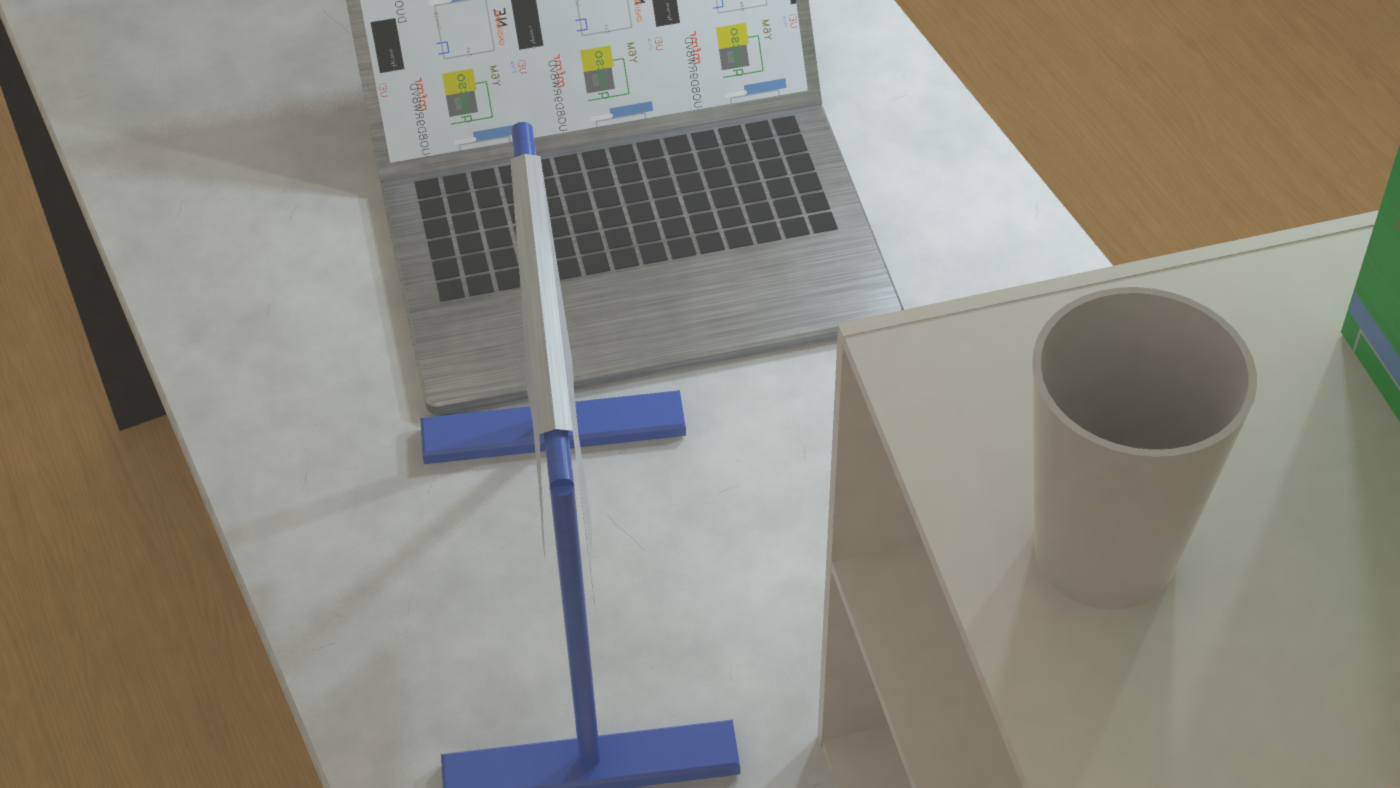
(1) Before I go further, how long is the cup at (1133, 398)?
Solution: 12.5cm
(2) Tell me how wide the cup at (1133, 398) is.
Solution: 7.3cm
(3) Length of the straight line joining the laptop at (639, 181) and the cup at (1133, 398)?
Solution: 67.7cm
